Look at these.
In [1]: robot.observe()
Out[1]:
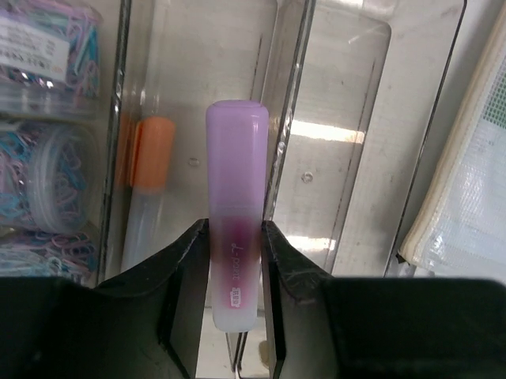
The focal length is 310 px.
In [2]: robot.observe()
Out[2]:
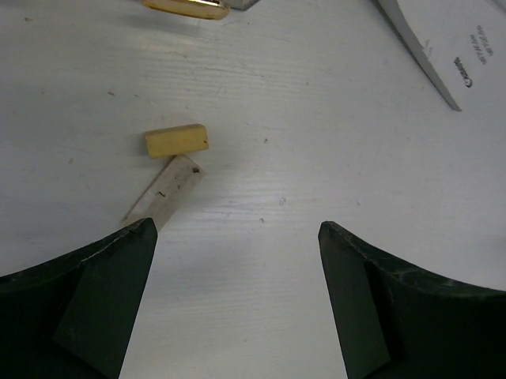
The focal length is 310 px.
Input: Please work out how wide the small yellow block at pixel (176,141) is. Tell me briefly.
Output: 15 mm
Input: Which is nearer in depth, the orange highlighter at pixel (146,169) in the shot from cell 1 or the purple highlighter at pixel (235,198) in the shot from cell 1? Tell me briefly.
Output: The purple highlighter, I think.
